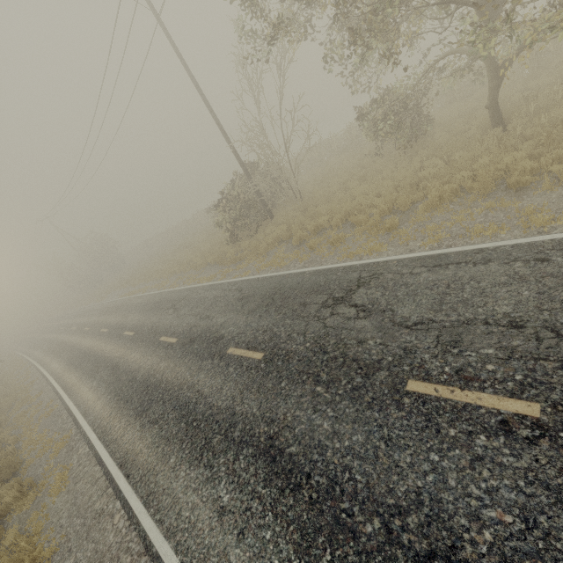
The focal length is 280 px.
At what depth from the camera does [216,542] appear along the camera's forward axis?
4094 millimetres

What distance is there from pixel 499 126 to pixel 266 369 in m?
11.5

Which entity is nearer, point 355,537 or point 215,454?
point 355,537

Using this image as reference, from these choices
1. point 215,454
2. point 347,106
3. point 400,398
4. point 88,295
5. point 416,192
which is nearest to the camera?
point 400,398

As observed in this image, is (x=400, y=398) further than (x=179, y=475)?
No

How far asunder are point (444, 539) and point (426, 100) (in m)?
20.4

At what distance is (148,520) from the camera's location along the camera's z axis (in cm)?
508

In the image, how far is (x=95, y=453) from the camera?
7812 millimetres

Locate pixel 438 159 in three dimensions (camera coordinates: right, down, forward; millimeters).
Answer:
(5905, -4582, 10586)

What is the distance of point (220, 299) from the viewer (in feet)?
37.6

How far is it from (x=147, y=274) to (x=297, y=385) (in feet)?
78.9

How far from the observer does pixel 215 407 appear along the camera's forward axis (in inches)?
249

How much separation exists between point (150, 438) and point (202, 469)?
7.65ft

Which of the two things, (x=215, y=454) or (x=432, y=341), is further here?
(x=215, y=454)

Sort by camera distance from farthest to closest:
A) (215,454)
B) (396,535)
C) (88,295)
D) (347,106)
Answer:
(347,106), (88,295), (215,454), (396,535)

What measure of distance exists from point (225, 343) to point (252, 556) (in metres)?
5.09

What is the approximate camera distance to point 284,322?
24.6 feet

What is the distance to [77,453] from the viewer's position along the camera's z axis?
8477 millimetres

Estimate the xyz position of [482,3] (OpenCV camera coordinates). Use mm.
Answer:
(5657, -7810, 7922)

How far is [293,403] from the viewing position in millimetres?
5219

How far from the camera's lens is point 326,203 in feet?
48.2

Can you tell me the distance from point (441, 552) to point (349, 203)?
10.6m

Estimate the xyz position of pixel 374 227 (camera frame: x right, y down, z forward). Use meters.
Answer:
(3.03, -1.77, 9.20)
